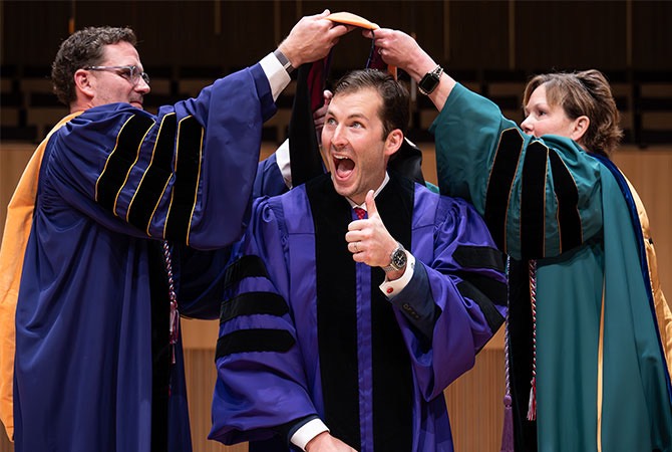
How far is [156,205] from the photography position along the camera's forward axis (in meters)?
5.01

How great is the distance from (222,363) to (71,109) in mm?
1472

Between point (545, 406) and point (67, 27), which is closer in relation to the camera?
point (545, 406)

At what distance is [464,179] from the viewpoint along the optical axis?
5.25 m

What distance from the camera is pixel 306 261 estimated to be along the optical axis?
495 cm

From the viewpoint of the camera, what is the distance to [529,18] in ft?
68.5

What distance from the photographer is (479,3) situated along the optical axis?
21.0 m

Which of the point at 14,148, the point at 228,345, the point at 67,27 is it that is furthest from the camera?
the point at 67,27

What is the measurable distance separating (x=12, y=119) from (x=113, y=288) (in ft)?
41.4

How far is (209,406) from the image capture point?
711 centimetres

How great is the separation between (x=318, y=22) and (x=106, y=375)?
1173 millimetres

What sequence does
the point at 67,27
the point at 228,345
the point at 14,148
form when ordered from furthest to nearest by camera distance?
the point at 67,27 > the point at 14,148 > the point at 228,345

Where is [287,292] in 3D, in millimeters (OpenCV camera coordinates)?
(-131, 180, 4934)

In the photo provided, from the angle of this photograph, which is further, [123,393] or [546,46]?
[546,46]

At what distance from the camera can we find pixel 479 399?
692cm

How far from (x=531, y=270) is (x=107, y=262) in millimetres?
1286

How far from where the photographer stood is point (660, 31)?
20.7 m

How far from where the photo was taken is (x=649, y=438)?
5.27 metres

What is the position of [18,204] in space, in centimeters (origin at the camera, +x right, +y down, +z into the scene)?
(-97, -7, 557)

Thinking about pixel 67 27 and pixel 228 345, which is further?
pixel 67 27

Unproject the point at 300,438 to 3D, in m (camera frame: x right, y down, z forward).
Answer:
(-0.09, 0.53, 4.57)

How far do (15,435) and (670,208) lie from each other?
8.49m

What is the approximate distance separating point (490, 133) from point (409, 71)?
0.30 m
